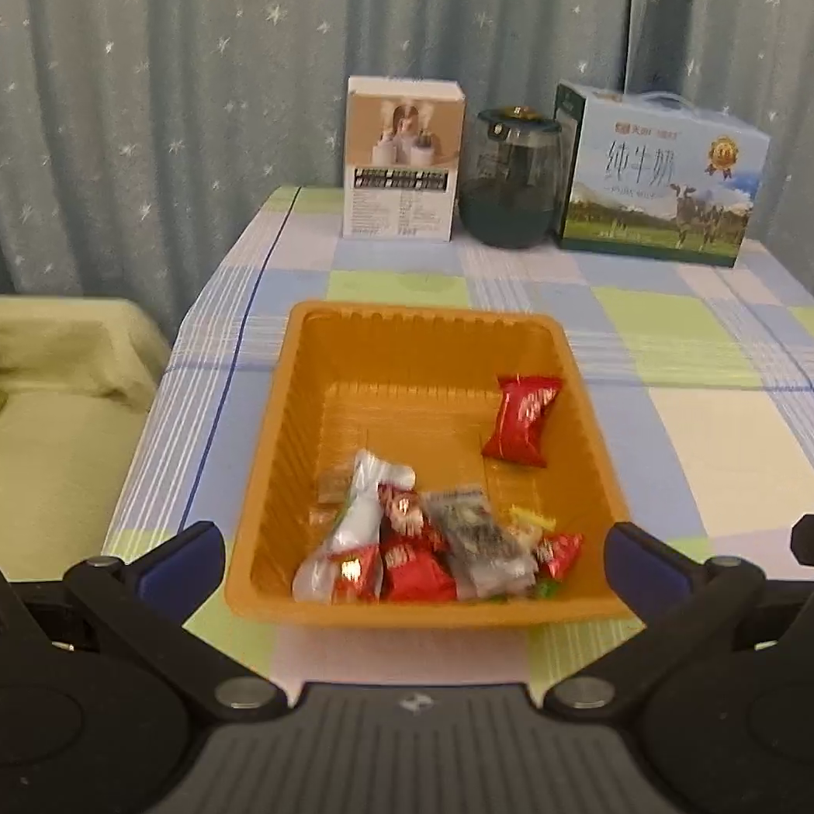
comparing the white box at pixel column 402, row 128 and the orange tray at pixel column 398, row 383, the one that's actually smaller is the white box.
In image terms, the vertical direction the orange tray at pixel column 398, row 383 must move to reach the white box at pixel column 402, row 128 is up.
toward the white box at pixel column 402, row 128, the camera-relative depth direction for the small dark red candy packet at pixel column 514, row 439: farther
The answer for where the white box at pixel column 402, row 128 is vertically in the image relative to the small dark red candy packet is up.
